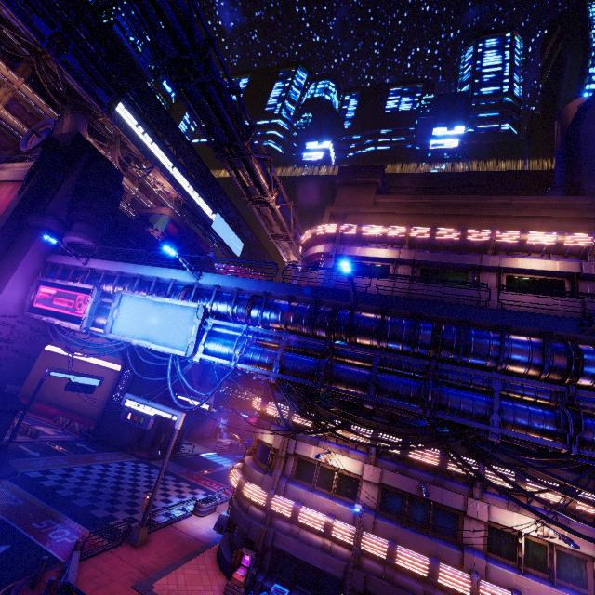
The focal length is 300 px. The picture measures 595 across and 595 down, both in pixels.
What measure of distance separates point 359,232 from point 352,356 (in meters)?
10.2

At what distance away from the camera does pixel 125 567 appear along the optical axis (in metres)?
15.0

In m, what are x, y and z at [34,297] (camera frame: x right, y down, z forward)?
(-20.11, 0.04, 22.78)

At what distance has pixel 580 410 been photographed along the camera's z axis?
37.8 ft

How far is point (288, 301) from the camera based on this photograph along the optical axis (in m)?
16.4

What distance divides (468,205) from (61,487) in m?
36.8

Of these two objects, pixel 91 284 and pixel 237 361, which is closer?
pixel 237 361

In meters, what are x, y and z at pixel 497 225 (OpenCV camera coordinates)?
(14.36, -5.17, 21.33)

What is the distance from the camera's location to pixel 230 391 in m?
67.6

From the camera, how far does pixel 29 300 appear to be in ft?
74.7

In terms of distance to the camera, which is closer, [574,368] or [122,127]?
[574,368]

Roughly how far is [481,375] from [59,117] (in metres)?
56.9

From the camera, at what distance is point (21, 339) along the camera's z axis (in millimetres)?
24016

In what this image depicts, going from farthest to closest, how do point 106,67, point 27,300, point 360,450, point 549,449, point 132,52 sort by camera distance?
1. point 132,52
2. point 106,67
3. point 27,300
4. point 360,450
5. point 549,449

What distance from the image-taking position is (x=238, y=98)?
17688 millimetres

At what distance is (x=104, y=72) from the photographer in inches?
1644

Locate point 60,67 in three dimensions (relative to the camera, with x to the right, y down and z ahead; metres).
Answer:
(-28.58, -27.80, 35.94)

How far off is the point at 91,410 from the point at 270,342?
1343 inches

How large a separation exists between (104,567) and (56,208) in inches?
1027

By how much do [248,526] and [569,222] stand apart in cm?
2785

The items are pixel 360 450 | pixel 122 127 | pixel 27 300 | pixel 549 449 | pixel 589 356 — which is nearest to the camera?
pixel 589 356

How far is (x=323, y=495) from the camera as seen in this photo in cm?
1670

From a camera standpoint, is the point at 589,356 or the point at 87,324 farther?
the point at 87,324
